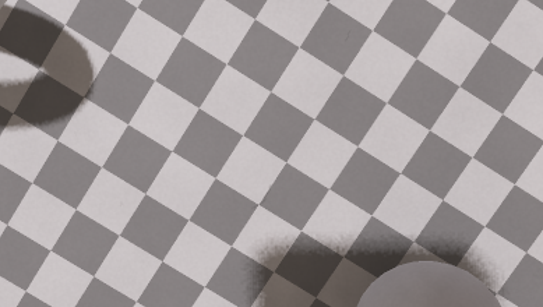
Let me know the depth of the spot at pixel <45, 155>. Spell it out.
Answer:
Seven inches.
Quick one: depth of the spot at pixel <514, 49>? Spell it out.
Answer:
Seven inches.
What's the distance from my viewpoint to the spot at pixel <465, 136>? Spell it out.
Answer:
Seven inches.
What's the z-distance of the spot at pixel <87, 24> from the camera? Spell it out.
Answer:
Seven inches.
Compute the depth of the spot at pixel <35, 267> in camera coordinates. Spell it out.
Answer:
Seven inches.
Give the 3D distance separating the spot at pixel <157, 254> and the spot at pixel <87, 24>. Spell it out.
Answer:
Two inches.
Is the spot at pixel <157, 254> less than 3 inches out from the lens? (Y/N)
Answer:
N.
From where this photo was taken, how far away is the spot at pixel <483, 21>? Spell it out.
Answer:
Seven inches.
